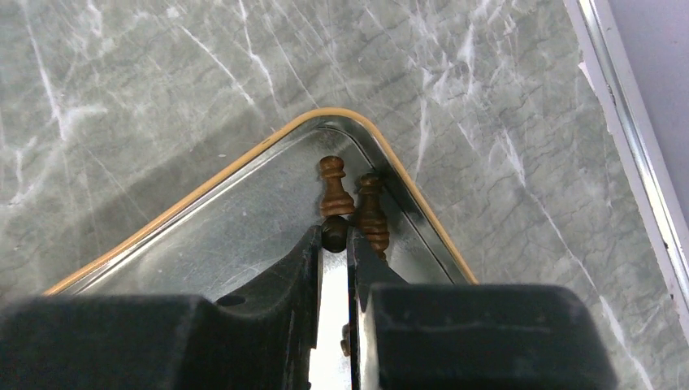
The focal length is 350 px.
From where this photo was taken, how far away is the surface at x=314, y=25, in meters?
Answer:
Relative to the camera, the surface at x=314, y=25 sits at a depth of 0.173m.
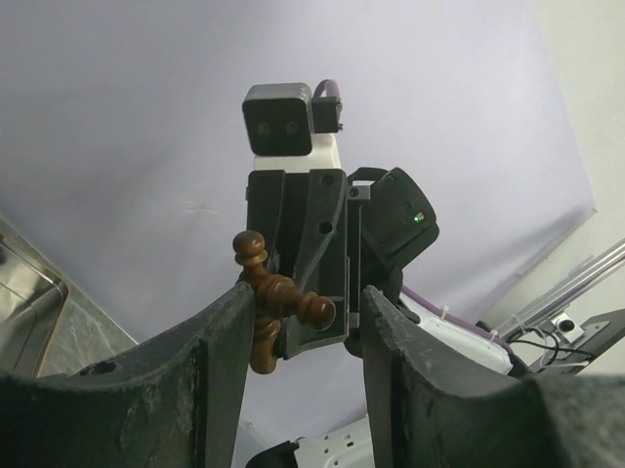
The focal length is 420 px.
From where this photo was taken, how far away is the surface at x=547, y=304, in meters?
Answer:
Relative to the camera, the surface at x=547, y=304 sits at a depth of 0.819m.
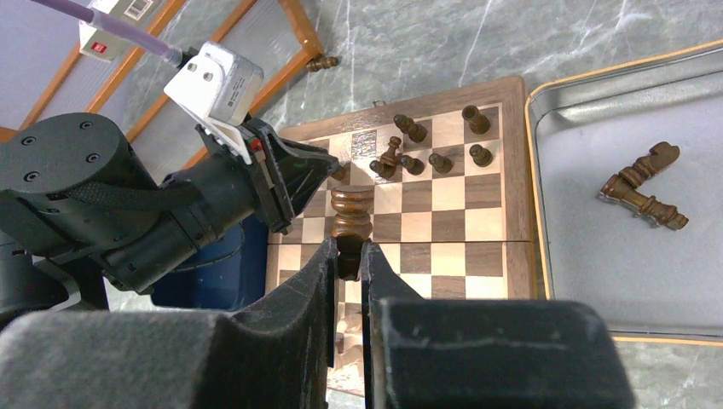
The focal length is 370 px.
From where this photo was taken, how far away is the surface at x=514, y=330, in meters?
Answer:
Relative to the camera, the surface at x=514, y=330 sits at a depth of 0.033m.
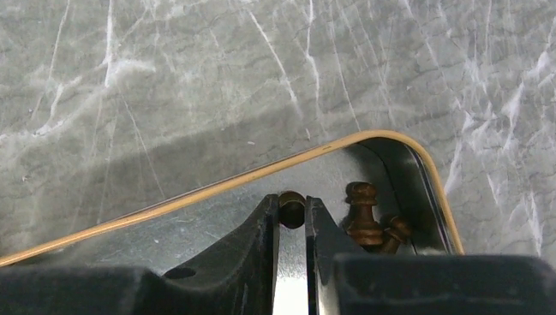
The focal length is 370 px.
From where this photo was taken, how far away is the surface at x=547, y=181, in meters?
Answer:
Relative to the camera, the surface at x=547, y=181 sits at a depth of 0.181m.
